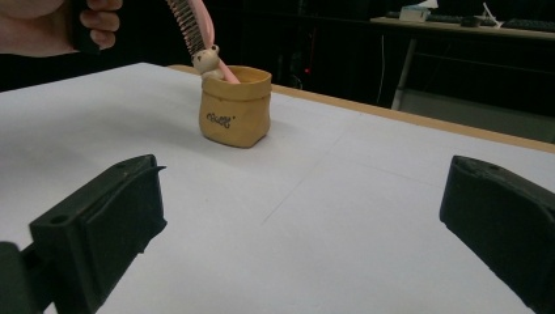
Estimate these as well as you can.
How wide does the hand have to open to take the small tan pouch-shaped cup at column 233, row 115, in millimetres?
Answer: 74 mm, roughly.
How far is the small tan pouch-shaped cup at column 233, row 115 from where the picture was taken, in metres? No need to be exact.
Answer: Roughly 0.30 m from the viewpoint.
